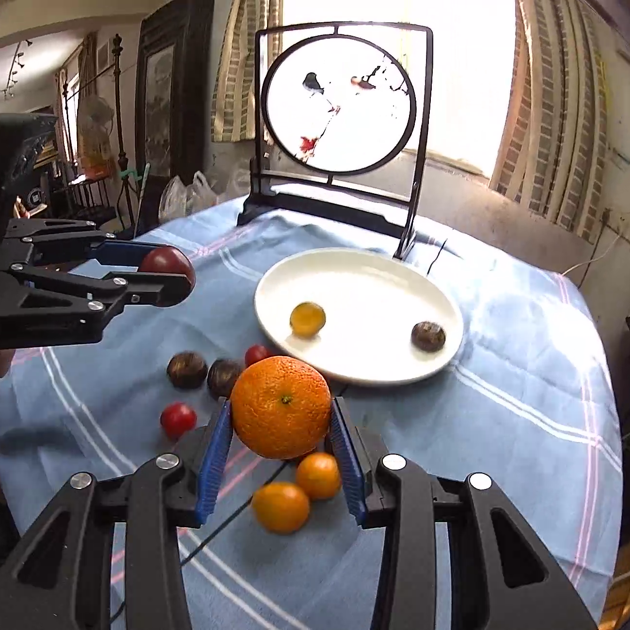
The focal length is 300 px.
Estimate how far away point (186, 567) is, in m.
0.152
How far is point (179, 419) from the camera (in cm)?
23.0
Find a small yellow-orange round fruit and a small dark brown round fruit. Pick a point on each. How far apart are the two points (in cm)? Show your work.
Small yellow-orange round fruit: at (307, 319), depth ≈ 31.4 cm
Small dark brown round fruit: at (428, 336), depth ≈ 30.9 cm
Gap in the image plane ≈ 14.0 cm
Depth gap = 31.4 − 30.9 = 0.5 cm
Distance = √(gap in the image plane² + depth gap²) = √(14.0² + 0.5²) = 14.0 cm
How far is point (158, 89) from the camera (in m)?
1.235
